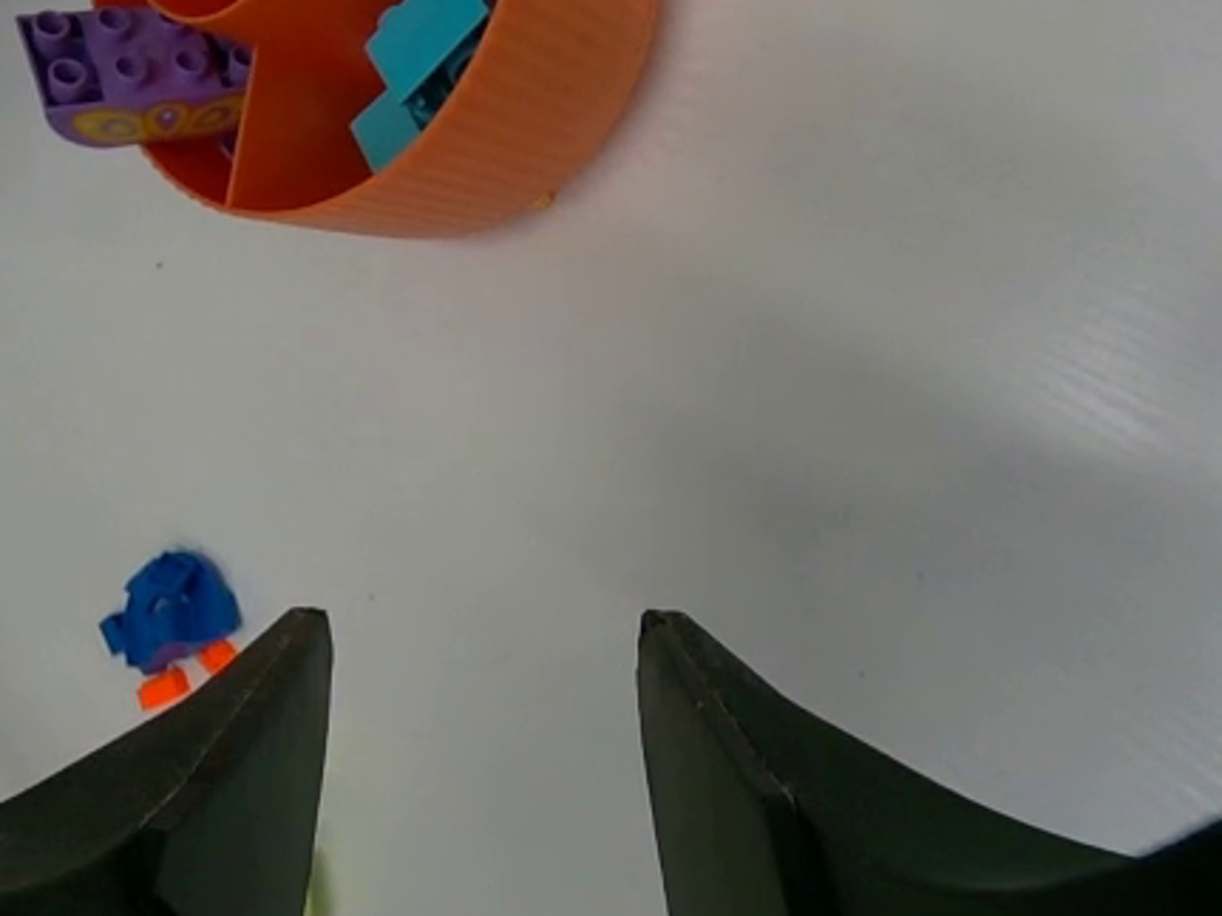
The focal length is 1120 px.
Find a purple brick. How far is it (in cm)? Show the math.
Pixel: (126, 75)
Opposite edges: (133, 11), (139, 141)
Size in the image = sqrt((139 - 133)^2 + (141 - 11)^2) = 130 px
Actual size: about 3.3 cm
Depth = focal length * actual size / size in the image = 1120 * 3.3 / 130 = 28.4 cm
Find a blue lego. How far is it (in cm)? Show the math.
Pixel: (177, 613)
Opposite edges: (143, 567), (189, 655)
Size in the image = sqrt((189 - 143)^2 + (655 - 567)^2) = 99 px
Actual size: about 4.1 cm
Depth = focal length * actual size / size in the image = 1120 * 4.1 / 99 = 46.4 cm
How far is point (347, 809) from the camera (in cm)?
41.4
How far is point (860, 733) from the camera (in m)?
0.311
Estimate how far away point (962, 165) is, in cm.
28.7
